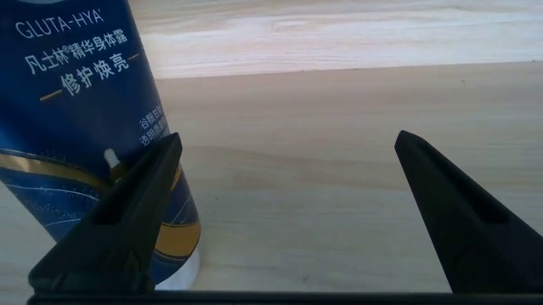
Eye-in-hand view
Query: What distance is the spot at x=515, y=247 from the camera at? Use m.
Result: 0.068
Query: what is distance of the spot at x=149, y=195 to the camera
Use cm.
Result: 8.6
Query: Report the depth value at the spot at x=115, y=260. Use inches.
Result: 2.6
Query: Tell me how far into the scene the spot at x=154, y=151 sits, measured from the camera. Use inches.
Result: 4.0
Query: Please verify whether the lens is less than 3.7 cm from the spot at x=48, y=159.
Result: No
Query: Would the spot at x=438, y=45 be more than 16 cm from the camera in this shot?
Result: Yes
